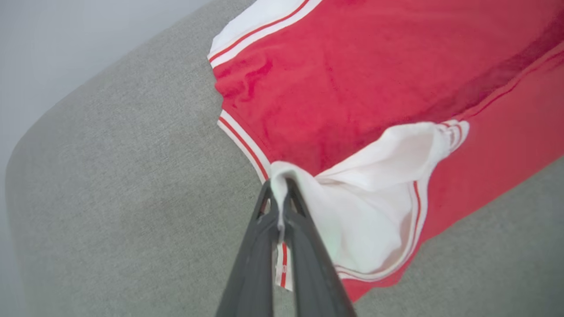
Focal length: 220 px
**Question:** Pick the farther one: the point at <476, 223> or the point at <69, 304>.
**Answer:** The point at <69, 304>.

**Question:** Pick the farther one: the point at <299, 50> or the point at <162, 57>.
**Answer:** The point at <162, 57>.

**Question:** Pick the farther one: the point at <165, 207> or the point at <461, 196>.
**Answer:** The point at <165, 207>.

